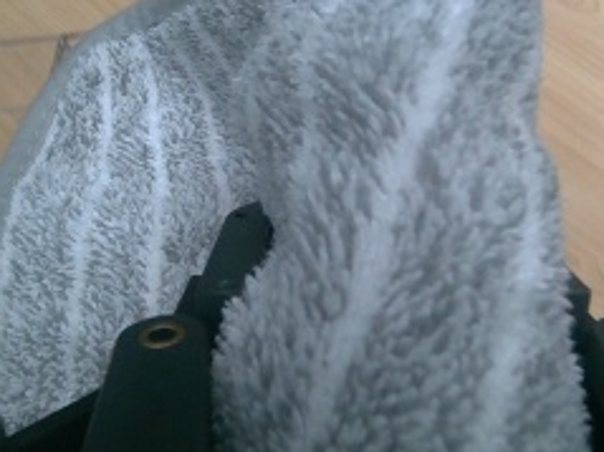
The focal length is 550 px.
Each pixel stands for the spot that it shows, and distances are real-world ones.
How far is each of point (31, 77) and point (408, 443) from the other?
1.230 feet

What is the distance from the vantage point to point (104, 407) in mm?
63

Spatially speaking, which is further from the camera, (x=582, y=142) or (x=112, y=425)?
(x=582, y=142)

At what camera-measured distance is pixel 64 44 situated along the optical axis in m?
0.372

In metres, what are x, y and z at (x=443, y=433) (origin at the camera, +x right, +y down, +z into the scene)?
(0.016, 0.023, 0.061)

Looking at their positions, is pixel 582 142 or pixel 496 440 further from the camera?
pixel 582 142

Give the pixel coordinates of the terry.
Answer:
[339, 185]

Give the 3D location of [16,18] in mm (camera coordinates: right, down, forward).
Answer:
(-198, -144, 381)

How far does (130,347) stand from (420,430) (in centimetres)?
3.9

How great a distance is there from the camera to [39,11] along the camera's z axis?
1.258 feet

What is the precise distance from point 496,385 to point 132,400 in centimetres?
4.2

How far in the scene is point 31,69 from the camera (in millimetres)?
364

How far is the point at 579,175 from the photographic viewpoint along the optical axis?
0.319 m

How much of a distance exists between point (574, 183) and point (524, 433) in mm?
293

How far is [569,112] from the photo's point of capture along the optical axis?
13.26 inches

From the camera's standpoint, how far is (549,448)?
2.44 inches

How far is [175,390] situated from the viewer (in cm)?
6.5
